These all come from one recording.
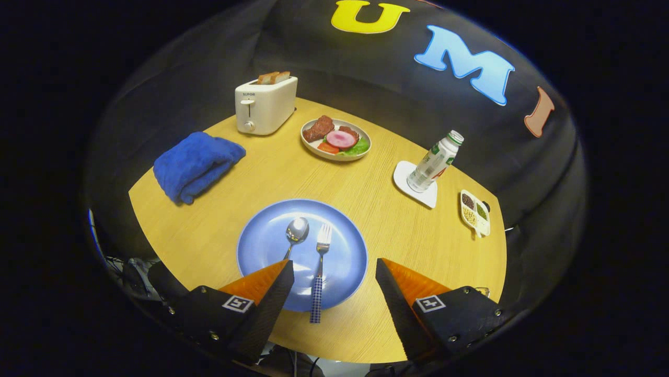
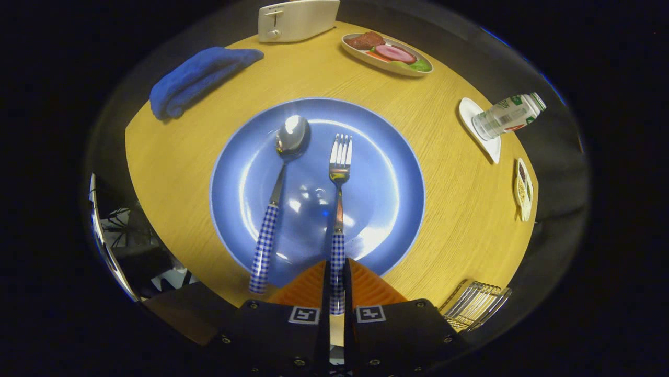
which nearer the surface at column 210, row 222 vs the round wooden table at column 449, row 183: the surface at column 210, row 222
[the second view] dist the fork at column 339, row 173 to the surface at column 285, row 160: 2 inches
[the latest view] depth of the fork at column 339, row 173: 7 inches
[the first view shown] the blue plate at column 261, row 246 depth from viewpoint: 10 inches
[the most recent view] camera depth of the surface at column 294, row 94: 7 inches
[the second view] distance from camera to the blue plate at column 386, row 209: 7 inches
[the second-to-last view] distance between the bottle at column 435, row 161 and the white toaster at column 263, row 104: 17 inches
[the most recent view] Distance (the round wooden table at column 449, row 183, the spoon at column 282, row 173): 8 inches
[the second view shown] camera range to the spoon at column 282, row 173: 6 inches
